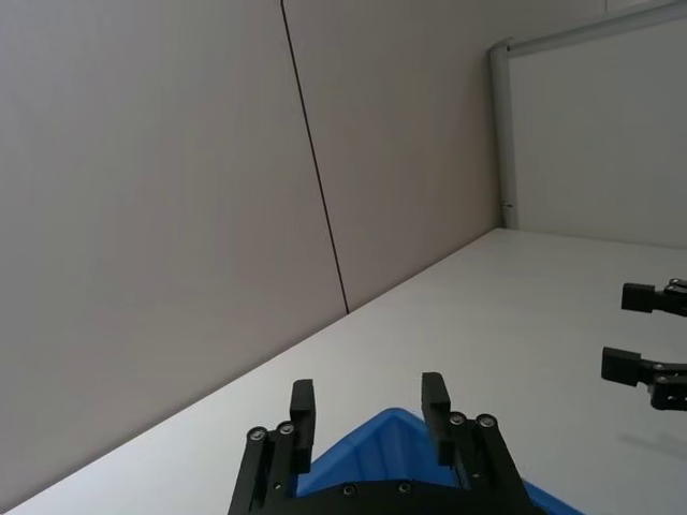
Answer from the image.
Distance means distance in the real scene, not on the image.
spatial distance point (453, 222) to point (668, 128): 13.8 in.
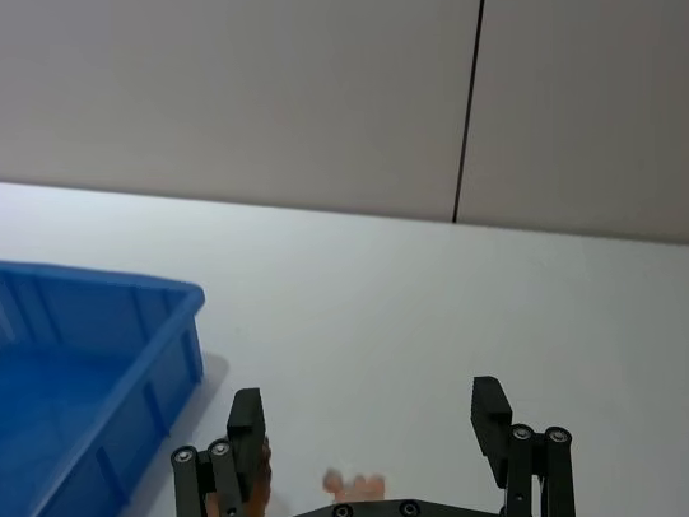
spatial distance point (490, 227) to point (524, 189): 2.2 in.
